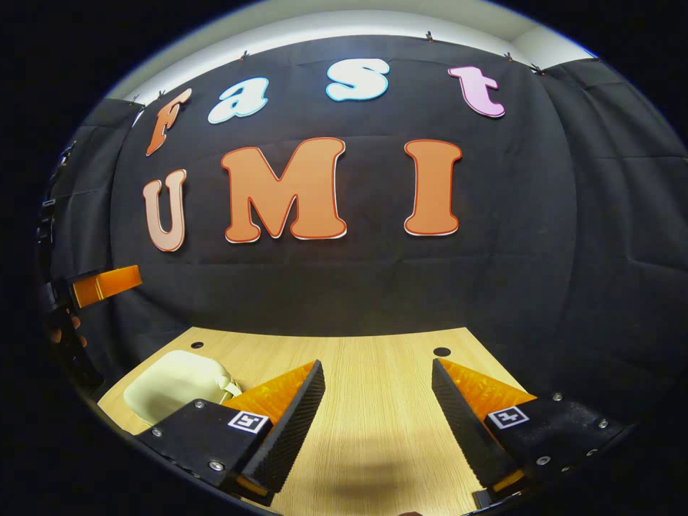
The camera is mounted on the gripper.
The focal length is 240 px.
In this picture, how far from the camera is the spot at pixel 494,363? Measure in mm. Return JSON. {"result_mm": 456}
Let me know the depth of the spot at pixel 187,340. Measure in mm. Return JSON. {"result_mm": 664}
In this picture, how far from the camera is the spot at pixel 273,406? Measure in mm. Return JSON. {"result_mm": 88}
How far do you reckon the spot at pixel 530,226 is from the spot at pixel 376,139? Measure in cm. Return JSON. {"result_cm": 55.6}
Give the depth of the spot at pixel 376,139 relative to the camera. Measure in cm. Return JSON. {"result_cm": 50.2}
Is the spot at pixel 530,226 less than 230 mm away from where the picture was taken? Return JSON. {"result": false}
